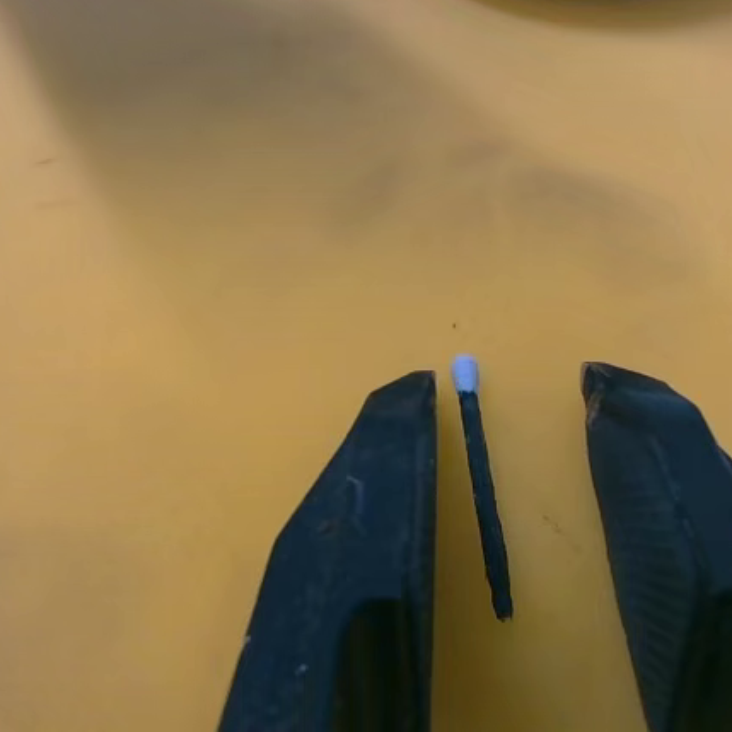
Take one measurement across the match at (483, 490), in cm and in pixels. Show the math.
Actual size: about 4.0 cm
Opposite edges: (462, 355), (503, 619)
Apparent size = sqrt((503 - 462)^2 + (619 - 355)^2) = 267 px
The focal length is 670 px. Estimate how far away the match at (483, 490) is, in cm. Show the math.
Depth = focal length * actual size / apparent size = 670 * 4.0 / 267 = 10.0 cm
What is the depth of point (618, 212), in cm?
13.3
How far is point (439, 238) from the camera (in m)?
0.13
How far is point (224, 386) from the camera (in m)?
0.10
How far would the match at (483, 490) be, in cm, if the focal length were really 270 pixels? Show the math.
Depth = focal length * actual size / apparent size = 270 * 4.0 / 267 = 4.0 cm
